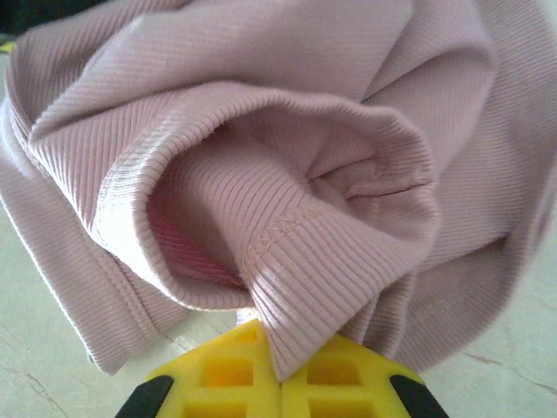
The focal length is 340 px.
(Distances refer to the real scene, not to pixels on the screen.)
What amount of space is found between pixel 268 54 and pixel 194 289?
64 mm

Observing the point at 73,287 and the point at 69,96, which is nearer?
the point at 69,96

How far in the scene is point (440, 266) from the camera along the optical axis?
0.439 feet

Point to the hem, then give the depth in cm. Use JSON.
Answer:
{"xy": [331, 287], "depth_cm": 6.7}

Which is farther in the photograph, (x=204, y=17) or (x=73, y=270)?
(x=73, y=270)

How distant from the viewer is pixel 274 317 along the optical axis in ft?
0.220

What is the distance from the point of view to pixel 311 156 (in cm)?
10.4

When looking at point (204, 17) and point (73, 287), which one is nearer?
point (204, 17)

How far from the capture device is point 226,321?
0.505 feet

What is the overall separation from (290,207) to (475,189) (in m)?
0.094

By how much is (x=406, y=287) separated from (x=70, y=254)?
0.123m

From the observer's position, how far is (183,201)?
0.270 ft

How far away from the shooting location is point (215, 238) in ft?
0.260

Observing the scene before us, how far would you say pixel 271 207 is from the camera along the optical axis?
7.4 centimetres

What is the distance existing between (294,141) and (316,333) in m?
0.055

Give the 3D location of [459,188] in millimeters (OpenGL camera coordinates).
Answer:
(71, 8, -130)

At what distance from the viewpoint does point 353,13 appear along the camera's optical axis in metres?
0.097

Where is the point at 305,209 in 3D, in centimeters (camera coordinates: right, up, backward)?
(0.7, 0.0, -7.3)
